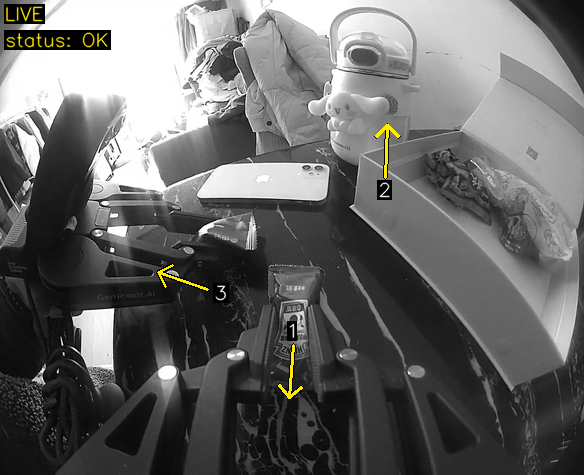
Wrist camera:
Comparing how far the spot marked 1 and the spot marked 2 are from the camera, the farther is the spot marked 2.
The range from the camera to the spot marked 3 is 10.5 cm.
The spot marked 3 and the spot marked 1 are 10.5 cm apart.
